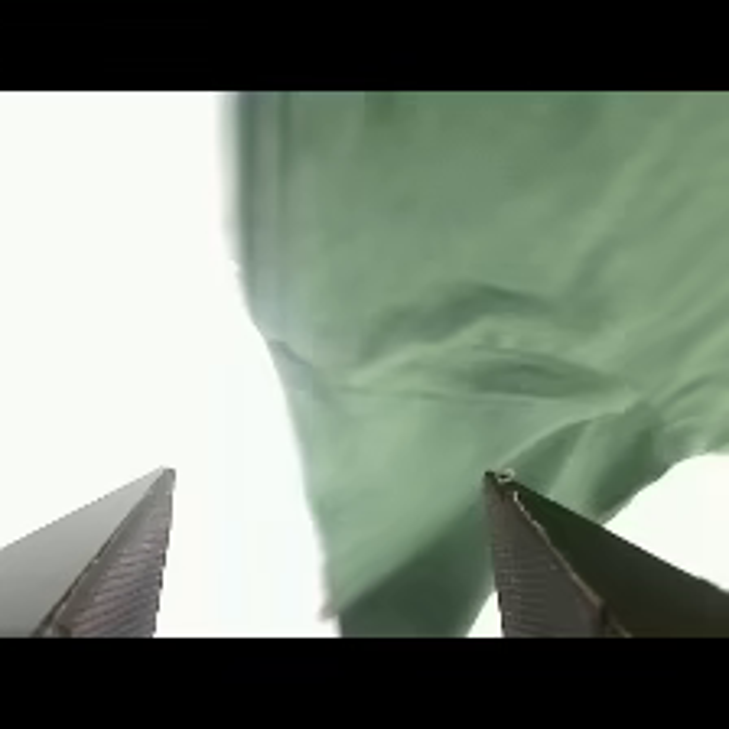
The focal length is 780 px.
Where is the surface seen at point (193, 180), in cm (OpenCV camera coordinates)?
(-3.3, -4.4, 17.6)

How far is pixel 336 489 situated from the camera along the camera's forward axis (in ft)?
0.911

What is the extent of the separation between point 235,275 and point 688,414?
267 mm

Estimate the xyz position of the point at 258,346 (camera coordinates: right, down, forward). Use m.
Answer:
(-0.022, -0.008, 0.217)

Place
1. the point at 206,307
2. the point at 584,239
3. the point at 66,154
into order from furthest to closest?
the point at 584,239, the point at 206,307, the point at 66,154

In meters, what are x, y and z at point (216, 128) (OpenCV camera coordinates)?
(-0.027, -0.054, 0.171)

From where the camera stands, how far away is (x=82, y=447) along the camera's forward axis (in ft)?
0.689

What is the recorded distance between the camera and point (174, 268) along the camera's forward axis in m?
0.188

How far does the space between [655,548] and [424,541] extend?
211 millimetres

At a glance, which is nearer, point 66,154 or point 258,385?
point 66,154

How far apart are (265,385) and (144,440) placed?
3.7 cm

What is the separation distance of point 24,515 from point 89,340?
0.061 meters

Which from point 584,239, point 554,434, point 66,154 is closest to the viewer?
point 66,154

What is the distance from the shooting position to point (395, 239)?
8.49 inches

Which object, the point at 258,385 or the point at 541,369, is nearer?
the point at 258,385

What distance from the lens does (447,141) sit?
0.664ft

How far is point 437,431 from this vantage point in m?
0.284

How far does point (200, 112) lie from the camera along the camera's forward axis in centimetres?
16.7

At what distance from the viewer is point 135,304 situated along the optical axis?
0.621ft

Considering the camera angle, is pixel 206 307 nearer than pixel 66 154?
No

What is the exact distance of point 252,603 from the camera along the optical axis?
0.981ft

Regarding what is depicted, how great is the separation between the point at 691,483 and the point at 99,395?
0.350 m

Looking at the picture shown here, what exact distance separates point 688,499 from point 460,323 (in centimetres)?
26.7
